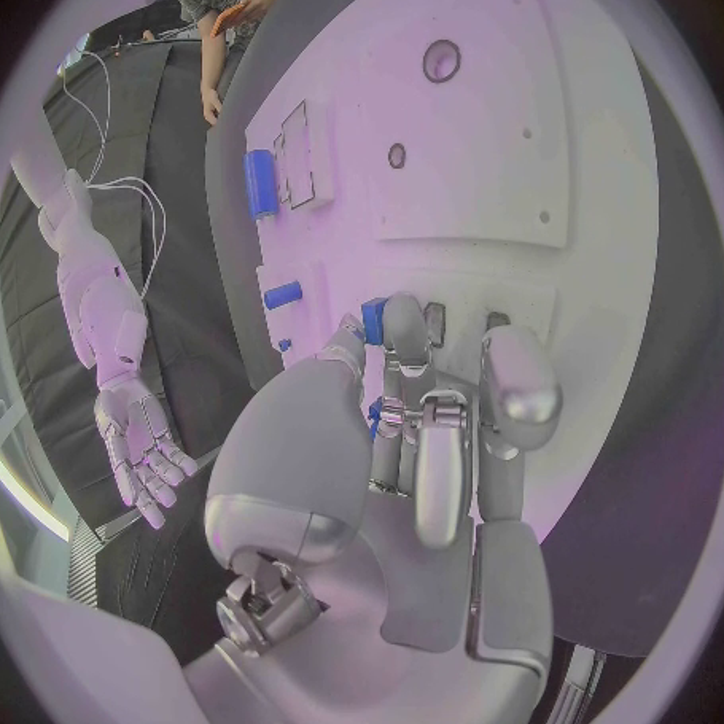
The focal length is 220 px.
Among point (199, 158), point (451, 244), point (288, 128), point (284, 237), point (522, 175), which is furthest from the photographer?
point (199, 158)

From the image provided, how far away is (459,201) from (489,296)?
0.042 m

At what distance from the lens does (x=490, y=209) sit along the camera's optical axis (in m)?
0.083

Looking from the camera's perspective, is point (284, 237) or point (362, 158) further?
point (284, 237)

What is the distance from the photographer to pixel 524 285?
0.084 m

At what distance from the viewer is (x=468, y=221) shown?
93 mm

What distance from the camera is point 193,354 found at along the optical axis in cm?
92.9

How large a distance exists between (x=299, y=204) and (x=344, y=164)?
48 millimetres

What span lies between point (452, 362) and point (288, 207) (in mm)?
209

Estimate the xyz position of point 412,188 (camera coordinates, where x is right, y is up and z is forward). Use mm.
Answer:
(29, 79, 107)

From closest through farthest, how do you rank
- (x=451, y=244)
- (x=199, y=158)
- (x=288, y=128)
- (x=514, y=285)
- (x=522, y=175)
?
(x=522, y=175)
(x=514, y=285)
(x=451, y=244)
(x=288, y=128)
(x=199, y=158)

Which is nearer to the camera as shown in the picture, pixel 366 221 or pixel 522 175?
pixel 522 175

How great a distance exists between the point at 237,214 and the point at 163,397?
1003 millimetres

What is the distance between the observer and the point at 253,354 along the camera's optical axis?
48.5 centimetres

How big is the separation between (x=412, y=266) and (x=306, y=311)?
0.127m

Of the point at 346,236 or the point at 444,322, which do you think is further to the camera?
the point at 346,236

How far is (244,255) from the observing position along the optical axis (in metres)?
0.347

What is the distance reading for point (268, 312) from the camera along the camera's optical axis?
0.295 metres

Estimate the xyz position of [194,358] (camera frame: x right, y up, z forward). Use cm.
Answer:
(-88.3, 1.6, 94.2)

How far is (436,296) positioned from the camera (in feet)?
0.397

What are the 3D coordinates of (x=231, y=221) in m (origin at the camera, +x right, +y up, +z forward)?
(-0.261, 0.227, 0.355)

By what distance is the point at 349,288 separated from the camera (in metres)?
0.181
